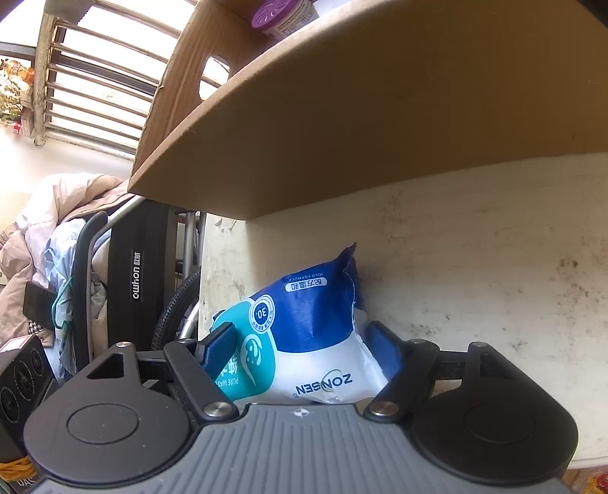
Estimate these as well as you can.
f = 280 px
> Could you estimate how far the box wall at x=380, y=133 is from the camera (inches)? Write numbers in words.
four inches
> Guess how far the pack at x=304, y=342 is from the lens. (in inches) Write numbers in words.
four inches
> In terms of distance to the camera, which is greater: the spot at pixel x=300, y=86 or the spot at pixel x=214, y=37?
the spot at pixel x=214, y=37
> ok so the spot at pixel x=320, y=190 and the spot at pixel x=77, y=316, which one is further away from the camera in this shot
the spot at pixel x=77, y=316
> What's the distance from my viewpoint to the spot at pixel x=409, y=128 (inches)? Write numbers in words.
four inches
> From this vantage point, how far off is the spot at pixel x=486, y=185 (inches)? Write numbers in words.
five inches
